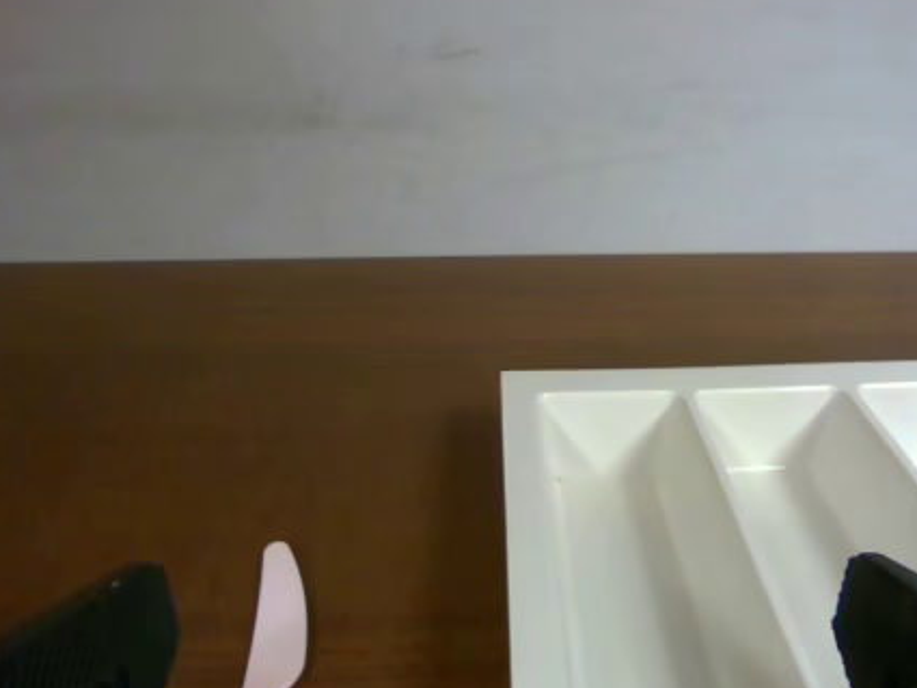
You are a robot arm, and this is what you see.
1. lateral delta fingertips to the tray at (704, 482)
The arm's lateral step to align the jaws with the tray is 86 mm right.
2. How much more must the gripper move forward for its fingers to be level with the tray?
The forward distance from the fingertips along the approach axis to the tray is 185 mm.
